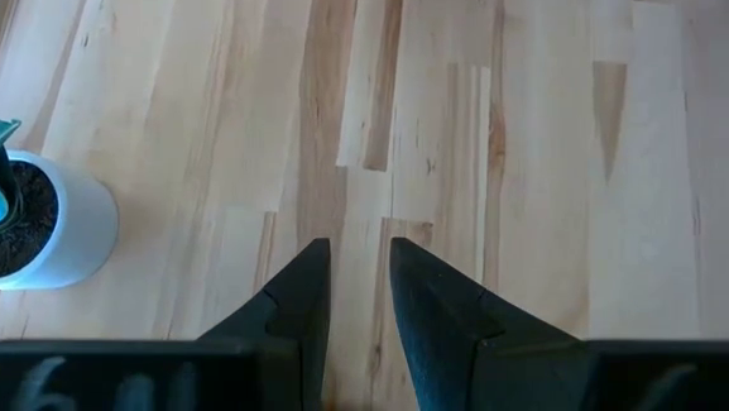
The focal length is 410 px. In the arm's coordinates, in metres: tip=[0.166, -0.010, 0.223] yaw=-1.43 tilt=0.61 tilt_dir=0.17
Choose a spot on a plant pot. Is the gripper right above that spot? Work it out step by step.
Plant pot: pixel (73, 254)
Going straight down, the gripper lands at: (347, 285)
Gap right in the picture ≈ -0.202 m
Gap up in the picture ≈ 0.021 m
Picture right, in the arm's axes = (cos(yaw), sin(yaw)) = (cos(-1.43), sin(-1.43)) = (0.140, -0.990)
Picture up, in the arm's axes = (-sin(yaw), cos(yaw)) = (0.990, 0.140)
Move = gap right × picture right + gap up × picture up = -0.202 × (0.140, -0.990) + 0.021 × (0.990, 0.140) = (-0.007, 0.203) m
Goal = tip + move = (0.166, -0.010) + (-0.007, 0.203) = (0.159, 0.193) m
Length of the move = √((-0.007)² + 0.203²) = 0.203 m
Lined up (within 0.02 m)? 0.203 ≥ 0.02, so no
